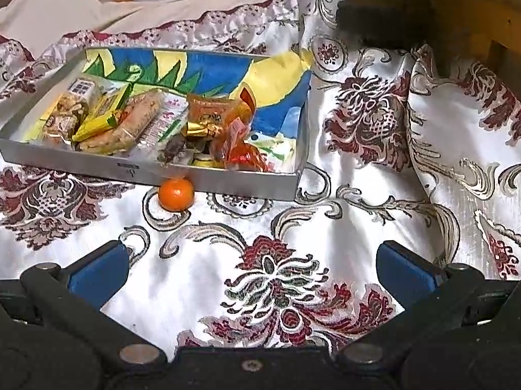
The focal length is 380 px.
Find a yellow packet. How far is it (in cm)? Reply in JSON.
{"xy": [107, 111], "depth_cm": 40.4}
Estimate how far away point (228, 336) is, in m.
0.238
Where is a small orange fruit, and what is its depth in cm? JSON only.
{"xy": [175, 195], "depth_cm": 34.7}
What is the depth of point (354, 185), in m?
0.387
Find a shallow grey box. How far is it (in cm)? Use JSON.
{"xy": [218, 181], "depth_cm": 36.5}
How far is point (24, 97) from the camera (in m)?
0.501
